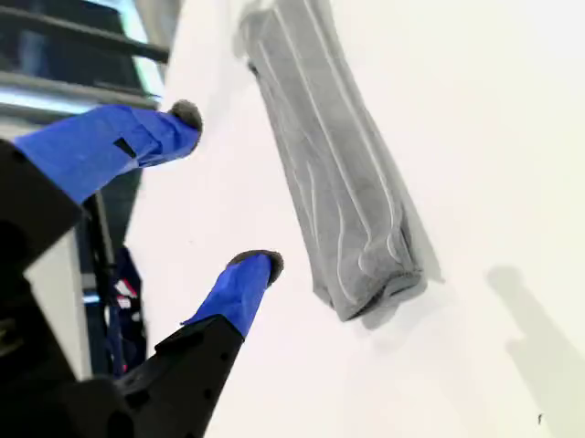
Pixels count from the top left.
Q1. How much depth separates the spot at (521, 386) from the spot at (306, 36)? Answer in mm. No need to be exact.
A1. 167

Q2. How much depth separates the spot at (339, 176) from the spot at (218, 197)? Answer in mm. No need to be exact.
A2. 211

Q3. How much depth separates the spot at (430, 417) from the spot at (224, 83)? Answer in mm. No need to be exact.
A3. 271

